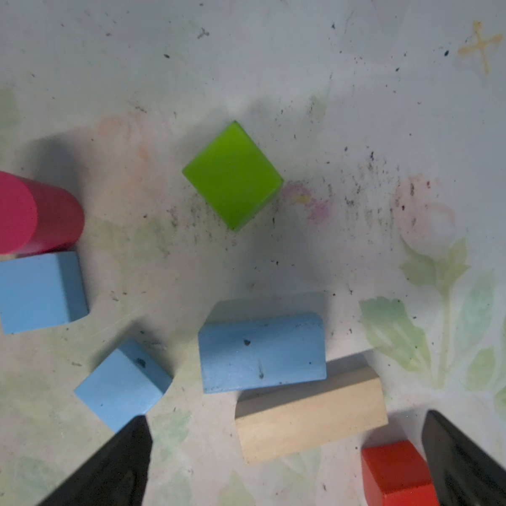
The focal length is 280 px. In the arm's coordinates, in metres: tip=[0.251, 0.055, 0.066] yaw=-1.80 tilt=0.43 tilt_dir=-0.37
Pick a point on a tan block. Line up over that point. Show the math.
Tan block: pixel (310, 413)
Spot straight below the gripper: (276, 369)
Offset right in the picture: about 0.017 m
Offset up in the picture: about -0.022 m
Picture right, in the arm's axes = (cos(yaw), sin(yaw)) = (cos(-1.80), sin(-1.80)) = (-0.227, -0.974)
Picture up, in the arm's axes = (-sin(yaw), cos(yaw)) = (0.974, -0.227)
Move = offset right * picture right + offset up * picture up = 0.017 * (-0.227, -0.974) + (-0.022) * (0.974, -0.227) = (-0.025, -0.012) m
New position = tip + move = (0.251, 0.055) + (-0.025, -0.012) = (0.226, 0.043) m
Distance to move = sqrt((-0.025)^2 + (-0.012)^2) = 0.028 m
Already lined up (within 0.02 m)? 0.028 >= 0.02, so no
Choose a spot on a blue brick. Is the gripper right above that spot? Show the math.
Blue brick: pixel (262, 353)
Spot straight below the gripper: (276, 369)
Offset right in the picture: about -0.007 m
Offset up in the picture: about 0.008 m
Picture right, in the arm's axes = (cos(yaw), sin(yaw)) = (cos(-1.80), sin(-1.80)) = (-0.227, -0.974)
Picture up, in the arm's axes = (-sin(yaw), cos(yaw)) = (0.974, -0.227)
Move = offset right * picture right + offset up * picture up = -0.007 * (-0.227, -0.974) + 0.008 * (0.974, -0.227) = (0.009, 0.005) m
New position = tip + move = (0.251, 0.055) + (0.009, 0.005) = (0.260, 0.060) m
Distance to move = sqrt(0.009^2 + 0.005^2) = 0.010 m
Lined up (within 0.02 m)? 0.010 < 0.02, so yes
